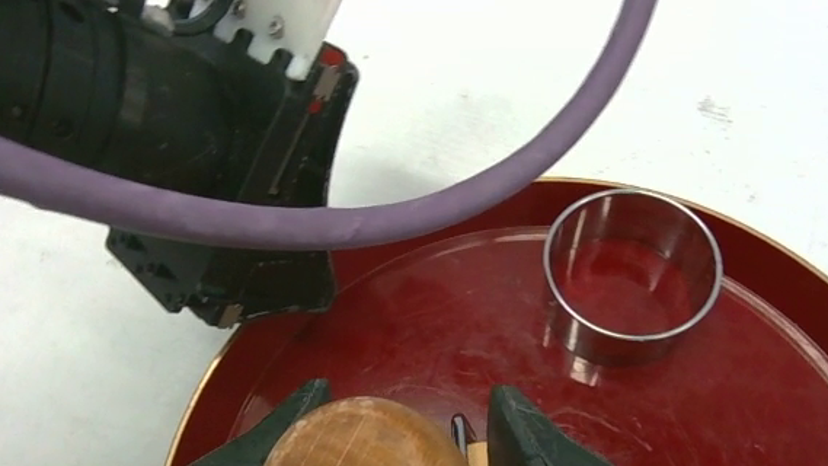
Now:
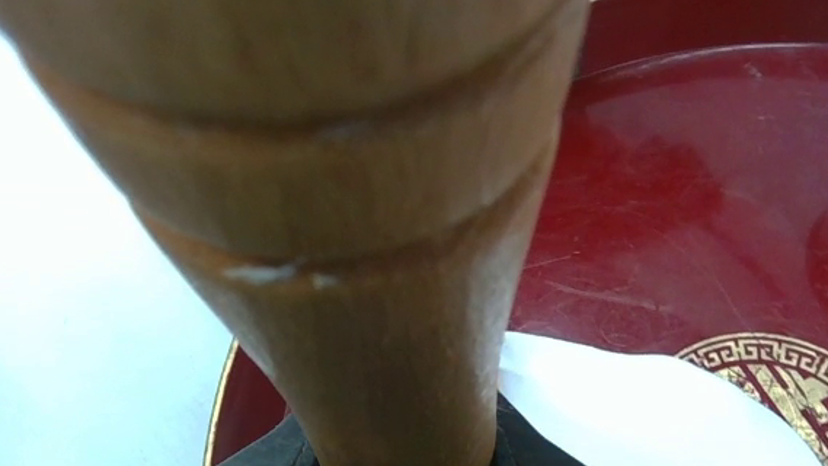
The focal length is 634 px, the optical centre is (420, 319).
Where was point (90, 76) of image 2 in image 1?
moved
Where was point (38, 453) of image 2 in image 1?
out of view
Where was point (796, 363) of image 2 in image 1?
out of view
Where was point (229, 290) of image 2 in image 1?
moved
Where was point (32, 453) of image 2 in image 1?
out of view
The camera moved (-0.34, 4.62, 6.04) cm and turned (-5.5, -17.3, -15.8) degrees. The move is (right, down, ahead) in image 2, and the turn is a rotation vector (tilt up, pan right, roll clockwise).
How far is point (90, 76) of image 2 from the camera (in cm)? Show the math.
In image 1: it moved, so can't triangulate
Estimated depth ≈ 3.9 cm
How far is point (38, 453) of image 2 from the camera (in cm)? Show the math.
In image 1: out of view, so can't triangulate
Estimated depth ≈ 23.1 cm
